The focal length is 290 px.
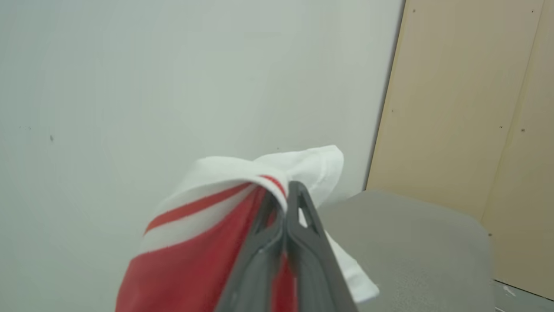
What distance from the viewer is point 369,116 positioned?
1414mm

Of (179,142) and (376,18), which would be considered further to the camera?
(376,18)

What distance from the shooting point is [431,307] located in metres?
0.516

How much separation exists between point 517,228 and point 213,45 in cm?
143.4

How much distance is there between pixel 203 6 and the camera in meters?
0.577

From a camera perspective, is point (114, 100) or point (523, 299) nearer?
point (114, 100)

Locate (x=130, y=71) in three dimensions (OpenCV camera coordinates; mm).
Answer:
(-246, -141, 493)

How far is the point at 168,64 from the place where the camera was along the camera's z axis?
1.792ft

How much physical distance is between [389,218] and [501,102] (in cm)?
78.7

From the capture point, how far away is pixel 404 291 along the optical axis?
0.550 metres

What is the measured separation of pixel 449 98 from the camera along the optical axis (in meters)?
1.293

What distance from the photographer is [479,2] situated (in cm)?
121.8

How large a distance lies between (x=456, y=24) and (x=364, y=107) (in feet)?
1.733

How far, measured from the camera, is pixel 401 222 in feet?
2.942

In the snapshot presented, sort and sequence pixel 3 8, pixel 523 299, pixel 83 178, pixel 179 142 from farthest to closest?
pixel 523 299, pixel 179 142, pixel 83 178, pixel 3 8

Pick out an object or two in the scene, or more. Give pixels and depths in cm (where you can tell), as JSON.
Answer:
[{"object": "tan panel", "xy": [541, 104], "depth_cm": 112.9}, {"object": "clothing", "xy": [187, 275]}]

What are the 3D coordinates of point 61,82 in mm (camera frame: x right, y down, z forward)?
(-311, -106, 417)

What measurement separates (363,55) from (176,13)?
2.832 ft
